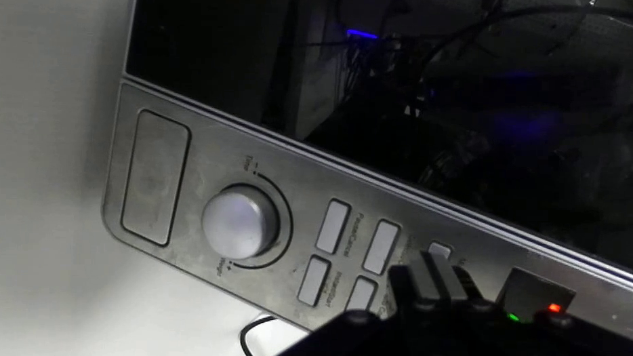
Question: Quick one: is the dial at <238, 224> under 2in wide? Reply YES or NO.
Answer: YES

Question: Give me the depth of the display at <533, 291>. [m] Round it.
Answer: 0.19m from the camera.

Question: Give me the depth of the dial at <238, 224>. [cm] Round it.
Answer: Close to 21cm.

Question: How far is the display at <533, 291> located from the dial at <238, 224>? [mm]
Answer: Around 120mm, point to point.

